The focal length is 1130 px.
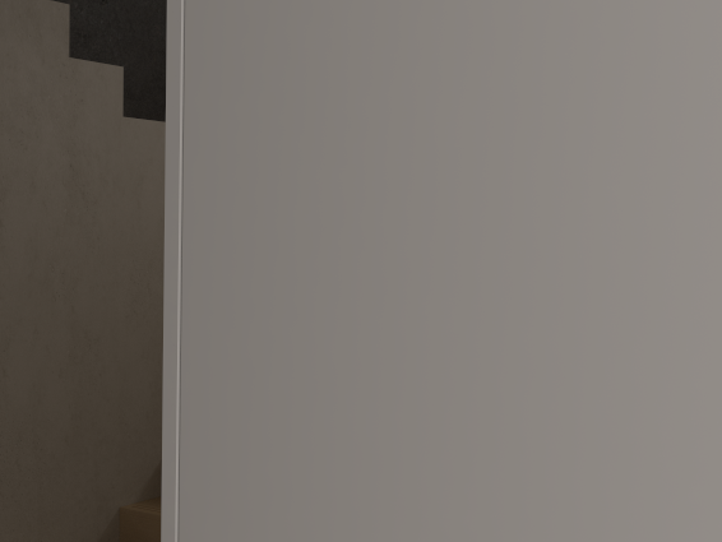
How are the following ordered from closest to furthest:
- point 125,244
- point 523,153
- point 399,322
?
point 523,153 → point 399,322 → point 125,244

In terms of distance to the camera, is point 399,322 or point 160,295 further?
point 160,295

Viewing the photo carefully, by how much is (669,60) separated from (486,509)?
0.35 meters

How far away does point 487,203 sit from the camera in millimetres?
832

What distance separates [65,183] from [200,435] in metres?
3.15

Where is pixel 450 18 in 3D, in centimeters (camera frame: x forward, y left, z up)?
(85, -7, 19)

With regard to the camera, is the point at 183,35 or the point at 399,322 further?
the point at 183,35

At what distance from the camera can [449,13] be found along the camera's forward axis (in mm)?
847

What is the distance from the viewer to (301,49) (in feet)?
3.04

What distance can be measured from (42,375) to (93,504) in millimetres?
544

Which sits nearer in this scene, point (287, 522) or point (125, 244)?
point (287, 522)

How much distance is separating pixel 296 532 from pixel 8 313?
3.08 meters

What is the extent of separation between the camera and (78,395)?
4076 millimetres

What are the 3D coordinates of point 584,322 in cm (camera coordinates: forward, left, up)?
(79, -16, -4)

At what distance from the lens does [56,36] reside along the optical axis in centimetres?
394

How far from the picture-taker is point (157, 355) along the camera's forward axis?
4.39 meters

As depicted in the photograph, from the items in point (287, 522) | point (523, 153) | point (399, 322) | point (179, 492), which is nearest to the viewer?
point (523, 153)

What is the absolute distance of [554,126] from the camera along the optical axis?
2.63 ft

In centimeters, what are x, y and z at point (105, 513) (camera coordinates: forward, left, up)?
(421, 93, -89)

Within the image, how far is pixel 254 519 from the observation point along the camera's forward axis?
3.17 feet

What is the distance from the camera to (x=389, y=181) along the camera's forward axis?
0.88 meters

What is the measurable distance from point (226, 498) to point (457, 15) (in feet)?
1.48

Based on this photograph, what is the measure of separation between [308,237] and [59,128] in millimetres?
3223
